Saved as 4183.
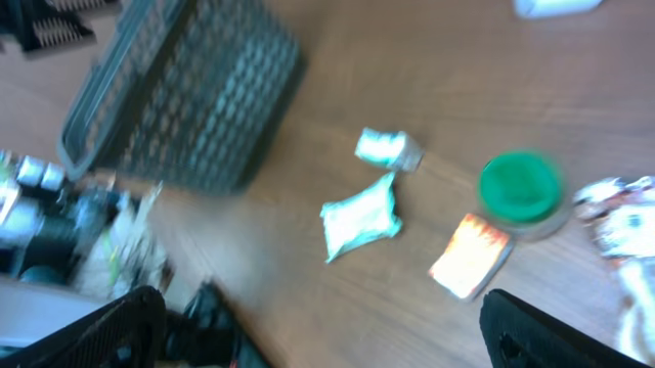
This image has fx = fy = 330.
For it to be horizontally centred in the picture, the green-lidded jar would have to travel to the left.
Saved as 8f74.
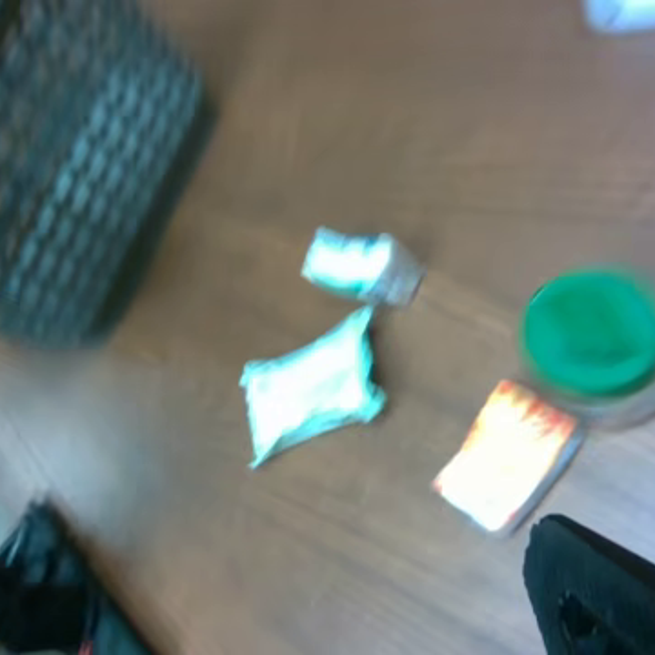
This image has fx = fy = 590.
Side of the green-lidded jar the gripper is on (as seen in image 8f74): left
